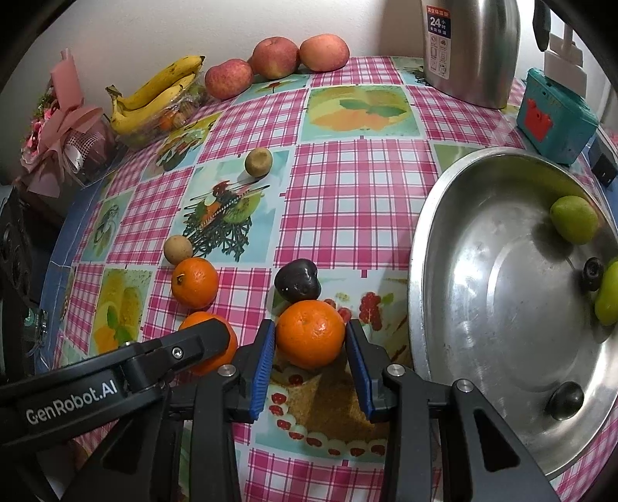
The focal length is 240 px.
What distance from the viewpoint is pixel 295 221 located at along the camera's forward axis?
0.561 ft

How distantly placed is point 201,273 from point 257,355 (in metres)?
0.08

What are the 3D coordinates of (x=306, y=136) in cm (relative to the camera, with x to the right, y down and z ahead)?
(-0.2, -12.5, 20.5)

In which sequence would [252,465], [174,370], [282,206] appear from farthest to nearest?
[282,206] → [252,465] → [174,370]

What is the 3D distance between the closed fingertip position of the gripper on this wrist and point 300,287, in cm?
2.5

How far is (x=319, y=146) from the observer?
0.640 ft

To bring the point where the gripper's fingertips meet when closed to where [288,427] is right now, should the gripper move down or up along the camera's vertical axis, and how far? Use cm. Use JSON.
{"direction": "down", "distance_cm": 6.1}

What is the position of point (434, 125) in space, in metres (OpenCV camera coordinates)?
(0.122, -0.135, 0.175)

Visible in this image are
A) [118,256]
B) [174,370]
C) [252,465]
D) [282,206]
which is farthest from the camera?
[118,256]

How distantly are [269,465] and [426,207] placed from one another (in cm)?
18.2

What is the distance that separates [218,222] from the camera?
0.630 feet

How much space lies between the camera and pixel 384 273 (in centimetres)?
14.1

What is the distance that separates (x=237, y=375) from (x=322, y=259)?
9.7 centimetres

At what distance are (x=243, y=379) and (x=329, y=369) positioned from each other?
0.07 metres

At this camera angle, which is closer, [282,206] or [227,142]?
[282,206]

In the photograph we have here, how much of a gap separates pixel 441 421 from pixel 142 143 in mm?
525

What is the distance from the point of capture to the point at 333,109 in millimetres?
212

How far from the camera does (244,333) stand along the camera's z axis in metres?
0.15

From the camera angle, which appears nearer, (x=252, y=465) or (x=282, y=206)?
(x=252, y=465)

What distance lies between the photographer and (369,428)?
10.9 centimetres

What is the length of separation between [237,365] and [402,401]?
0.202ft

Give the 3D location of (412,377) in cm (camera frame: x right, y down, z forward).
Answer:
(3.7, 4.0, 7.2)

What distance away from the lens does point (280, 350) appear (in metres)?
0.12

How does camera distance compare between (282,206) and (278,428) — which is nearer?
(278,428)

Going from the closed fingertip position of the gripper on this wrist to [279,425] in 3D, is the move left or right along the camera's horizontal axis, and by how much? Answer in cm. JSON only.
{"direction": "left", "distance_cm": 1.9}

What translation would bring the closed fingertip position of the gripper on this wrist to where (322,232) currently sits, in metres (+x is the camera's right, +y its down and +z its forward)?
(0.009, -0.060, 0.033)

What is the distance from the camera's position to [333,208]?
0.547 feet
